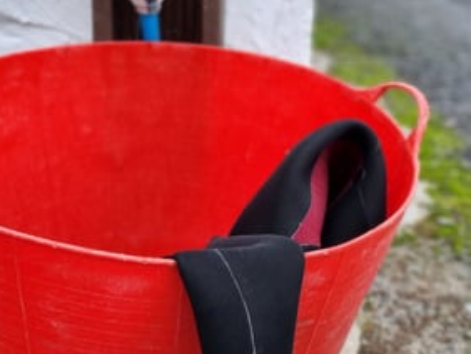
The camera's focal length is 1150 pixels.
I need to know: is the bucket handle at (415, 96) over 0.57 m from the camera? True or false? True.
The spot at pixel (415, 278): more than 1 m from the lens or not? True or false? True.
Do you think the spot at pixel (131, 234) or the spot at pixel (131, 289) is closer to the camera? The spot at pixel (131, 289).
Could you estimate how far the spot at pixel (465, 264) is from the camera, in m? Approximately 1.70 m.
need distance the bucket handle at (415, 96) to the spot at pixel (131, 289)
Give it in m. Approximately 0.43 m.
